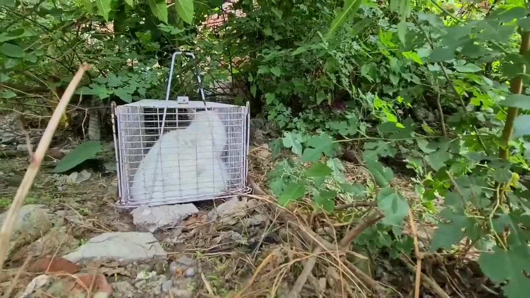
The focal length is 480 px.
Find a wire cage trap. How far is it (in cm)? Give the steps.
Pixel: (179, 148)
Edges: (116, 157), (248, 140)
Span in the image = sqrt((248 - 116)**2 + (157 - 140)**2) = 133 px
True span ~ 42.7 cm
Distance = focal length * true span / span in the image = 480 * 42.7 / 133 = 154.1 cm
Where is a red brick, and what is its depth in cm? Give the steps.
Pixel: (53, 265)
Edges: (30, 264), (78, 266)
Span in the image = sqrt((78 - 30)**2 + (266 - 264)**2) = 48 px
True span ~ 11.6 cm
Distance = focal length * true span / span in the image = 480 * 11.6 / 48 = 116.0 cm
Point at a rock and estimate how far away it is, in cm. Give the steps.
Pixel: (119, 247)
Edges: (63, 256), (160, 245)
Span in the image = sqrt((160 - 63)**2 + (256 - 245)**2) = 98 px
True span ~ 25.6 cm
Distance = focal length * true span / span in the image = 480 * 25.6 / 98 = 125.4 cm
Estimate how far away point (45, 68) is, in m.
1.966
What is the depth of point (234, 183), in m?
1.578
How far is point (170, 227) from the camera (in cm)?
138.8
